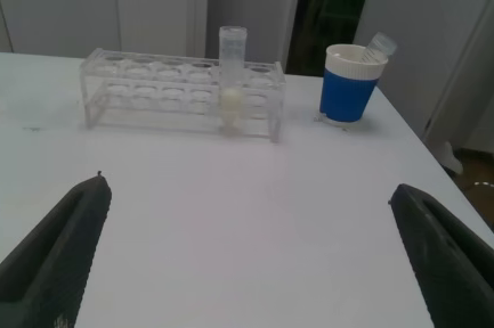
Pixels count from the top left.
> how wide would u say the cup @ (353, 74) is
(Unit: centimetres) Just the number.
6.4
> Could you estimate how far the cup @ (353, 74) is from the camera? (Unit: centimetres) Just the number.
45.4
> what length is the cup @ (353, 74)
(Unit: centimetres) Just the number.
10.2
